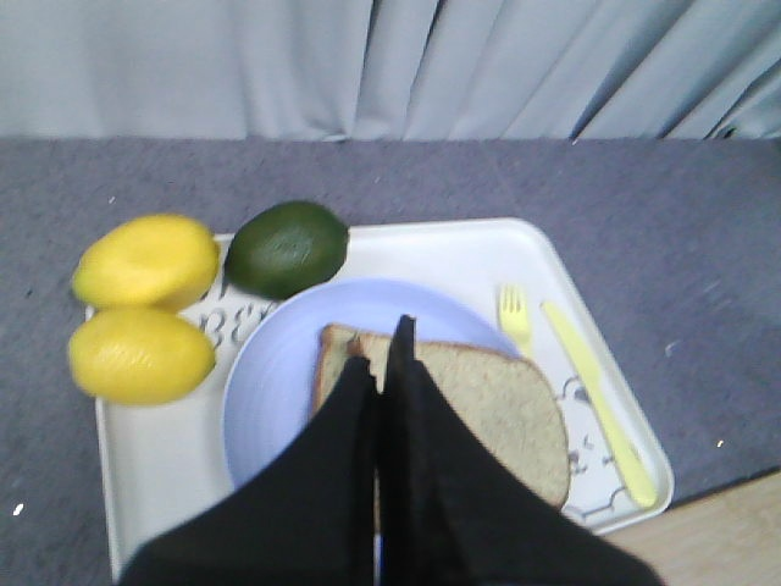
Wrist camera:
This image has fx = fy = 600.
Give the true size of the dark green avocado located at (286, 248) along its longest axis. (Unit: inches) Measured along its longest side, the dark green avocado located at (286, 248) is about 3.5 inches.
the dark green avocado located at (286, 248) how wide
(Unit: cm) The real-world width of the dark green avocado located at (286, 248) is close to 5.8 centimeters.
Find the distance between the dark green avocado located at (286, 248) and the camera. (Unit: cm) The distance between the lens and the dark green avocado located at (286, 248) is 38.9 centimeters.
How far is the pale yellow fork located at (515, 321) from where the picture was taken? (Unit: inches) The z-distance from the camera to the pale yellow fork located at (515, 321) is 19.2 inches.
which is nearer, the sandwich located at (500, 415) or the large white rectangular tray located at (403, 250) From the camera's viewpoint, the closer of the sandwich located at (500, 415) and the large white rectangular tray located at (403, 250) is the sandwich.
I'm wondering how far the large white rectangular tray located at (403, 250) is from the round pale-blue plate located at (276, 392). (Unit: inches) Taking depth into account, the round pale-blue plate located at (276, 392) and the large white rectangular tray located at (403, 250) are 6.4 inches apart.
